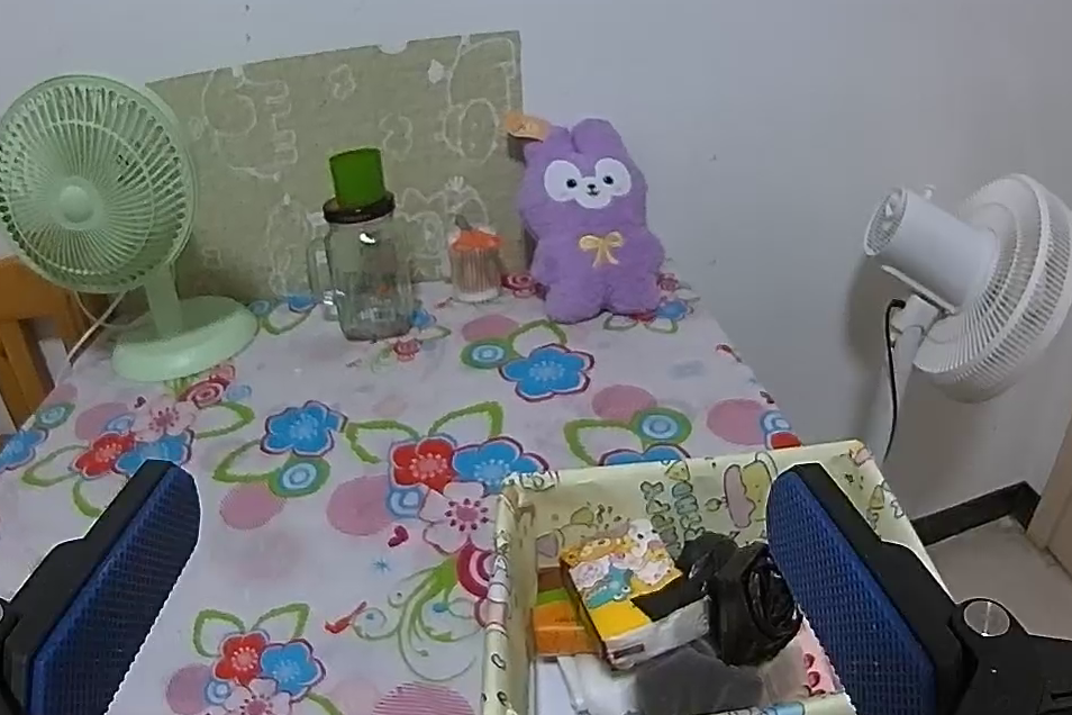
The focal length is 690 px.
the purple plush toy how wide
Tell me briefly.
Probably around 0.120 metres.
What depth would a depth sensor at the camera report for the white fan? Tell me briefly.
Roughly 0.646 metres.
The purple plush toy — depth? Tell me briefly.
It's 0.698 metres away.
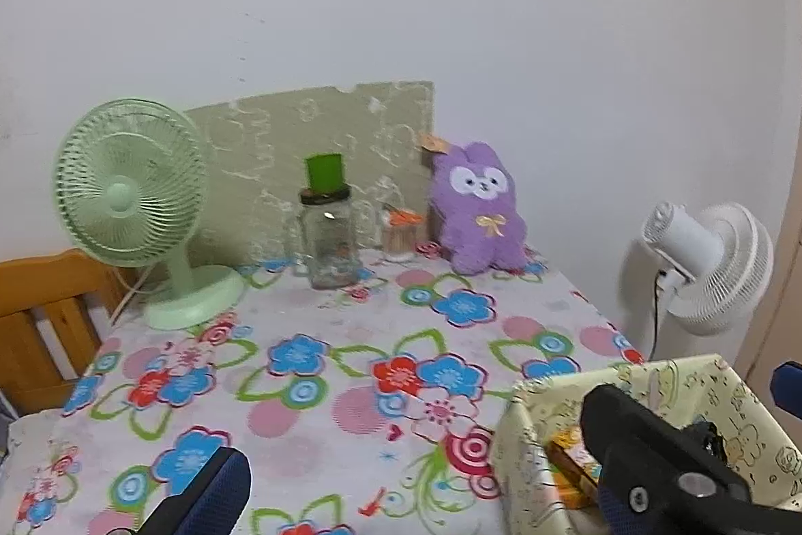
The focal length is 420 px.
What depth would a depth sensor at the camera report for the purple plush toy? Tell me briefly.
Roughly 0.598 metres.
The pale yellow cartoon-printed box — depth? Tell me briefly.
It's 0.293 metres away.
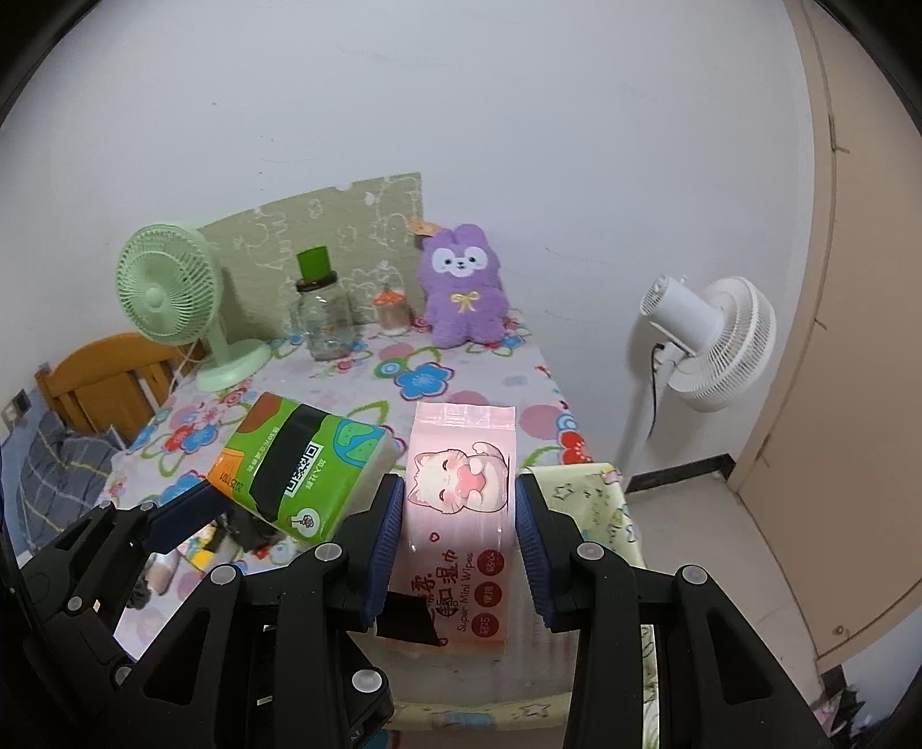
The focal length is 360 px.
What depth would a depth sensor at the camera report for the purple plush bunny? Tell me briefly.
Roughly 0.544 metres.
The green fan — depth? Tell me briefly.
It's 0.372 metres away.
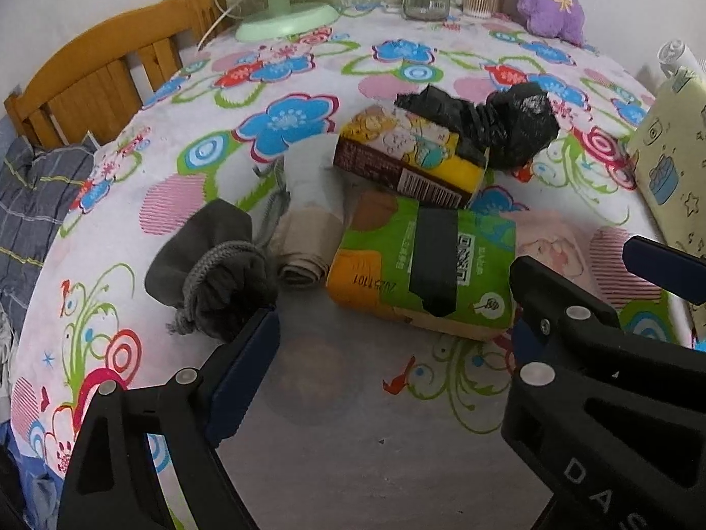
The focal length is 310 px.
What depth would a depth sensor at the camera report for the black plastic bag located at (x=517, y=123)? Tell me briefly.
Roughly 0.167 metres.
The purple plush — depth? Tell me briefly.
It's 0.384 metres away.
